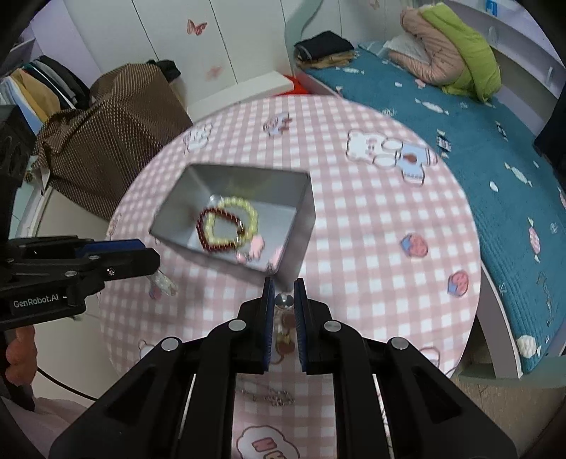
[INFO] the point at [101, 303] camera depth: 240 mm
[INFO] the point at [327, 204] to the point at [368, 188] dist: 54 mm
[INFO] the point at [274, 153] distance from the point at [341, 122]: 122 mm
[INFO] camera range to the point at [274, 153]: 298 mm
[INFO] the point at [199, 295]/the point at [341, 122] farther from lens: The point at [341, 122]
[INFO] the point at [327, 204] camera range: 241 mm
[INFO] the point at [256, 119] minus the point at [368, 188] depth: 112 mm
